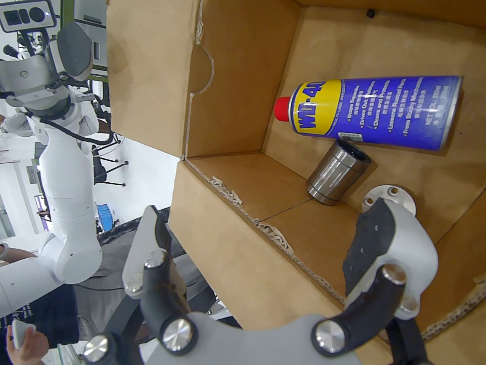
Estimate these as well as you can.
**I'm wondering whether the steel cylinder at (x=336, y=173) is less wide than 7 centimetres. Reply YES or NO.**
YES

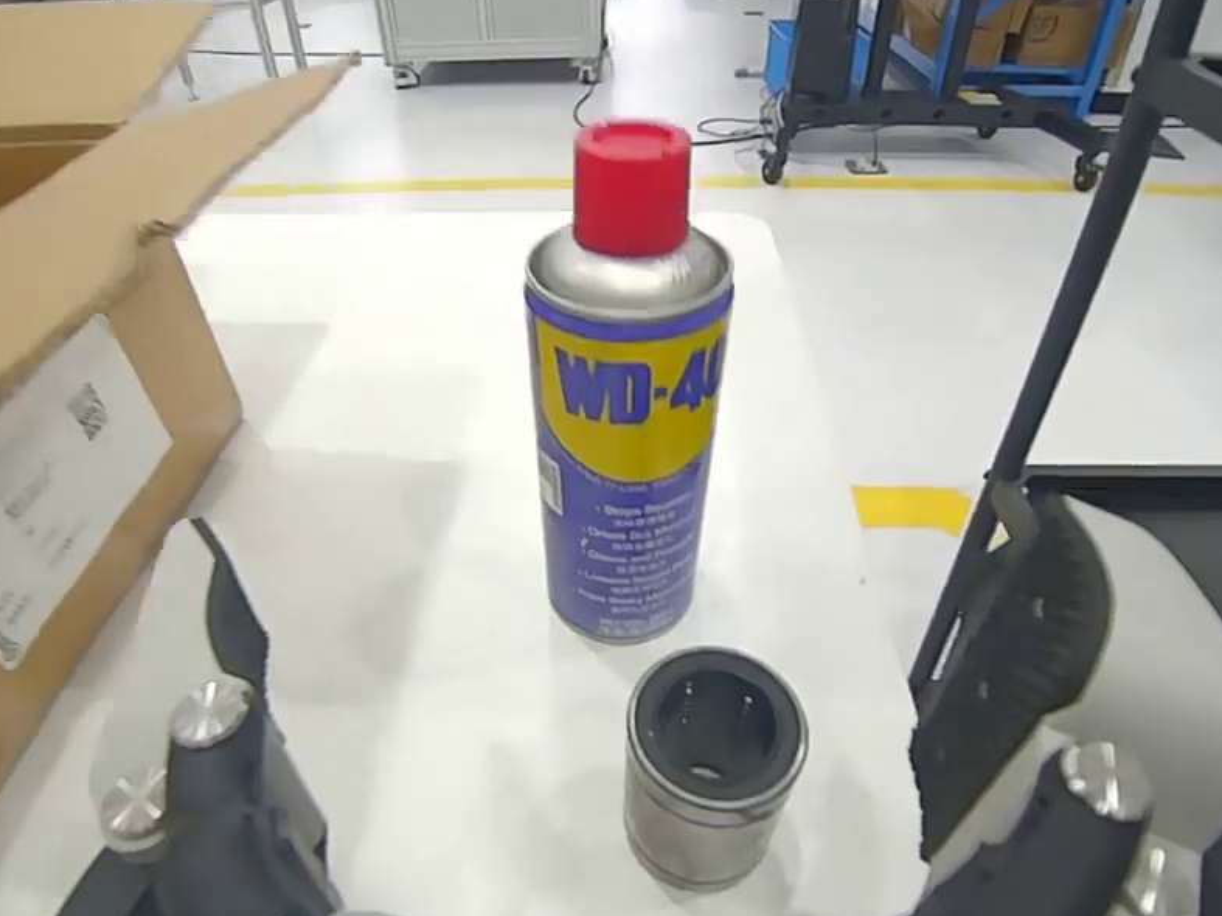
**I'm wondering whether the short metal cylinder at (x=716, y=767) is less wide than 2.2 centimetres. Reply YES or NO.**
NO

